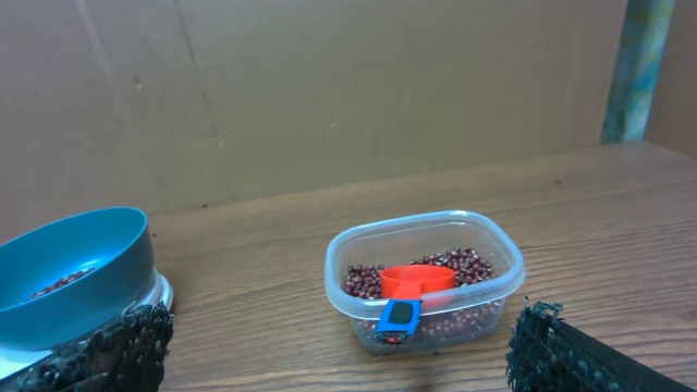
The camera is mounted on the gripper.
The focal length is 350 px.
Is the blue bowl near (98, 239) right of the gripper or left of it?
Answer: left
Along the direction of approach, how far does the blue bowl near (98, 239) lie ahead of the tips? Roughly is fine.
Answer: roughly 11 in
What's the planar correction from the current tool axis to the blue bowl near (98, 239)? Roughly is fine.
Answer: 12 in to the left, 6 in down
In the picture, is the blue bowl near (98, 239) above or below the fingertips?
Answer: above
